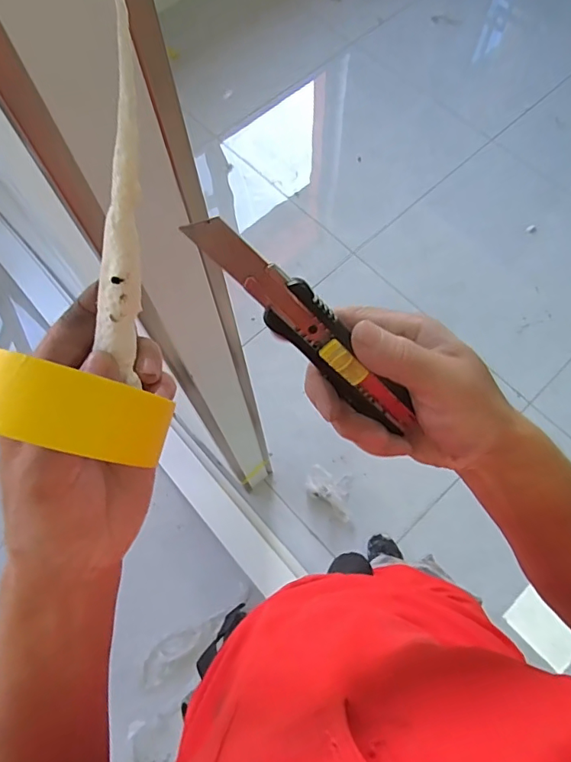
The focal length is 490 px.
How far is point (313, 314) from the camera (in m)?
0.265
